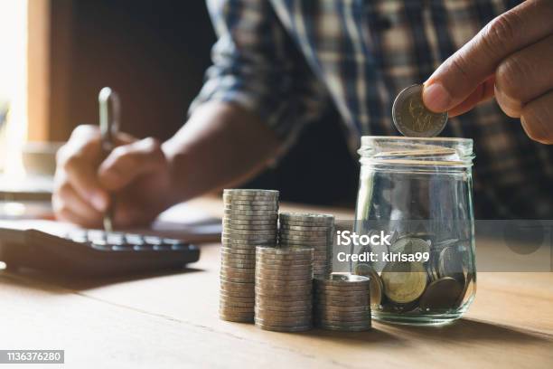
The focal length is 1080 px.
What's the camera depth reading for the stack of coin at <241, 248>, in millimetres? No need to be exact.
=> It's 500 millimeters away.
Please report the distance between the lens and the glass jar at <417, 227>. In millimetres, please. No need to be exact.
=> 506 millimeters or so.
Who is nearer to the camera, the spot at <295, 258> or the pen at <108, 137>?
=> the spot at <295, 258>
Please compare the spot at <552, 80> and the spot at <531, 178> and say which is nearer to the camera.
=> That's the spot at <552, 80>.
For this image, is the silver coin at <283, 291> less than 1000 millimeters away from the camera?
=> Yes
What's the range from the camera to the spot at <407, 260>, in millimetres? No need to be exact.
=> Its depth is about 493 millimeters.
